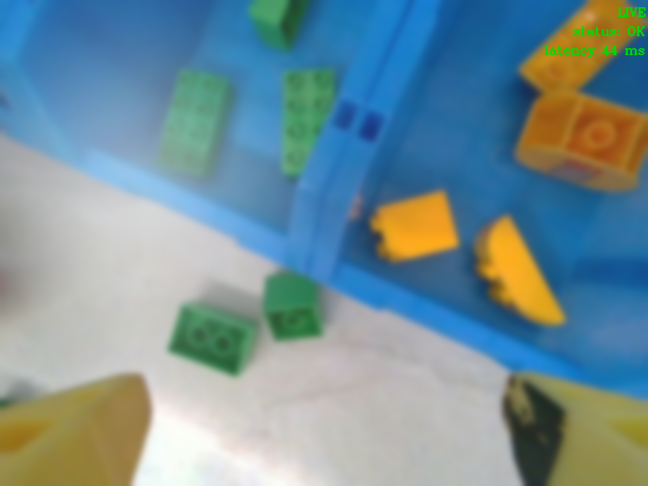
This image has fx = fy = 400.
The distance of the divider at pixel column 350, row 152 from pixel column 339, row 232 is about 0.03 meters.
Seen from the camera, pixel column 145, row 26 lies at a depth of 0.22 meters.
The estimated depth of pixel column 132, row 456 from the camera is 0.09 meters.
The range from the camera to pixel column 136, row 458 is 0.09 meters.
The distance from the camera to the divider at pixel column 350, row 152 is 0.15 meters.
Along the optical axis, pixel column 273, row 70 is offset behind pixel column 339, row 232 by 0.10 meters.
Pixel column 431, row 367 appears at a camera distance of 0.25 meters.
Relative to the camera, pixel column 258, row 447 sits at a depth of 0.26 meters.
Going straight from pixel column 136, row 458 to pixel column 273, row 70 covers 0.24 meters.
